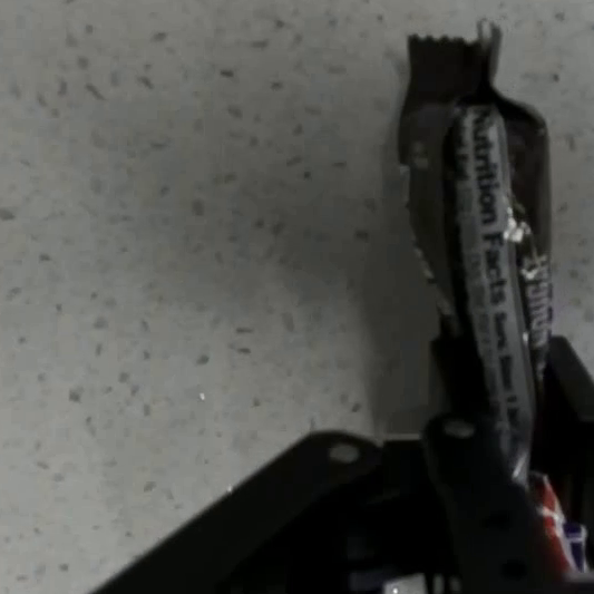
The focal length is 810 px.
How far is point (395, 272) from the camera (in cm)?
17.7
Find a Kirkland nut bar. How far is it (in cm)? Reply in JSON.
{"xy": [473, 139], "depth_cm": 13.6}
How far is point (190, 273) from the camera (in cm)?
18.3
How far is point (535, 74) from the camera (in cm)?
16.3
